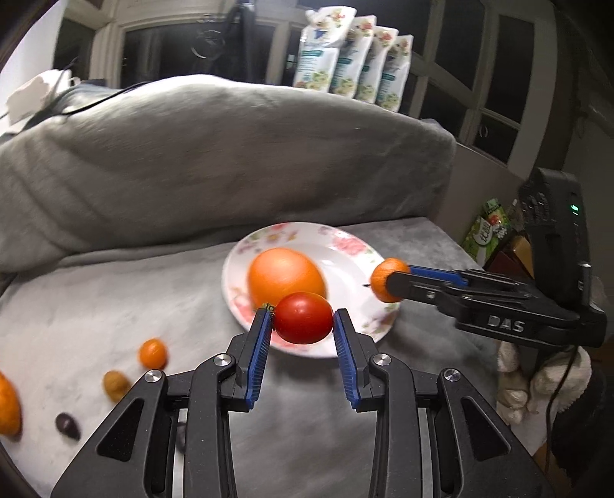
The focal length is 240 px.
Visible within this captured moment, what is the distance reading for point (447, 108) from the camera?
3.937ft

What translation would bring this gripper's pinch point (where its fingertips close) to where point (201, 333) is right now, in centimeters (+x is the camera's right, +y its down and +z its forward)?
(-9.2, 3.7, 6.0)

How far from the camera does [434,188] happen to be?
40.8cm

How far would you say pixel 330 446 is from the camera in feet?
0.431

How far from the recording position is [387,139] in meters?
0.301

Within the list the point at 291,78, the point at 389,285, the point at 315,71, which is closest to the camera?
the point at 389,285

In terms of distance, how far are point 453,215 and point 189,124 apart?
640 millimetres

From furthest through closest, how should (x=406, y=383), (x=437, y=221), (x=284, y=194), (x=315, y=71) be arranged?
1. (x=437, y=221)
2. (x=315, y=71)
3. (x=284, y=194)
4. (x=406, y=383)

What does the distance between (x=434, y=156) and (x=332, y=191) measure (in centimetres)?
22.6

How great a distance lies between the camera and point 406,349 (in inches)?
8.20

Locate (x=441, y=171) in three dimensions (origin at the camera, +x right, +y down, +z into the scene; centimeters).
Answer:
(27.4, -16.4, 38.7)

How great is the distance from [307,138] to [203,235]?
0.572 ft

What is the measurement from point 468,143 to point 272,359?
82.01 inches

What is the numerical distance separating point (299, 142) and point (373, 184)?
0.152 meters

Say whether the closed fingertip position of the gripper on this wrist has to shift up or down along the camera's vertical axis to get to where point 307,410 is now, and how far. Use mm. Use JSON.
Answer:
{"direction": "down", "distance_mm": 87}

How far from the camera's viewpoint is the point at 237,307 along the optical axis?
0.189 m

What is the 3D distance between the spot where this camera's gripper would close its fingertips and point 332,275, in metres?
0.146

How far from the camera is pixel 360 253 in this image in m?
0.281

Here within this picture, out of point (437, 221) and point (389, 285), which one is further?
point (437, 221)

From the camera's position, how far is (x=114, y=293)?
7.68 inches

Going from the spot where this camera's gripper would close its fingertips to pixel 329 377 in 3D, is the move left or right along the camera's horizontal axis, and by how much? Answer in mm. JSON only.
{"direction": "right", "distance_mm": 23}

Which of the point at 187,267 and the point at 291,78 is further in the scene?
the point at 291,78

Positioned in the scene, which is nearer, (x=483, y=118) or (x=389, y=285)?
(x=389, y=285)

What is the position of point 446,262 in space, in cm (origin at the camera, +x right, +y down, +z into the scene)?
(23.8, 1.3, 34.0)

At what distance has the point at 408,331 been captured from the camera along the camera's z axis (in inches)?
8.91

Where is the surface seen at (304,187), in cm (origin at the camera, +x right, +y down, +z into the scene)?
(0.2, -8.5, 28.9)

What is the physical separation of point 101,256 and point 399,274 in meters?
0.333
